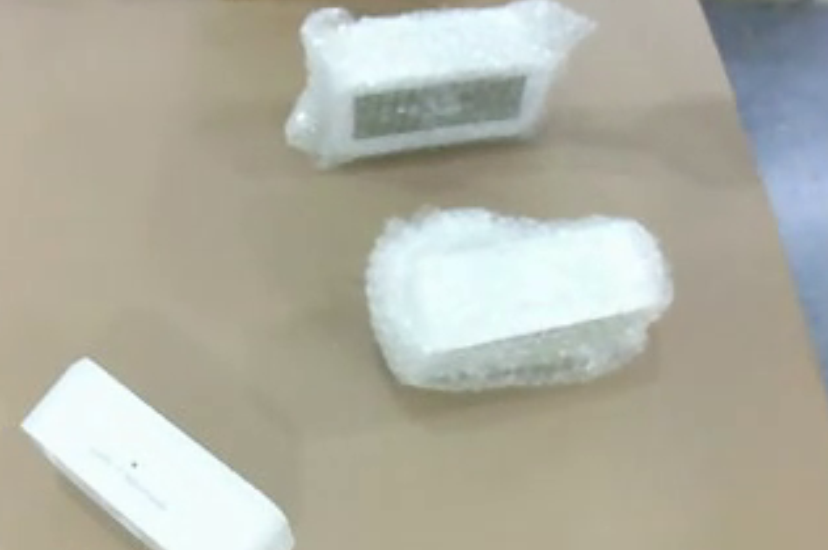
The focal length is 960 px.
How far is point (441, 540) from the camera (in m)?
0.482
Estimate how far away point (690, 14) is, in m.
0.704
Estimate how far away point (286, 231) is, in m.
0.581
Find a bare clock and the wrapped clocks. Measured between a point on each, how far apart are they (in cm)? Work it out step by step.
Bare clock: at (155, 480), depth ≈ 41.8 cm
Wrapped clocks: at (431, 79), depth ≈ 55.5 cm
Offset across the image ≈ 25.1 cm
Depth offset = 55.5 - 41.8 = 13.7 cm
Total distance = sqrt(offset across the image^2 + depth offset^2) = sqrt(25.1^2 + 13.7^2) = 28.6 cm
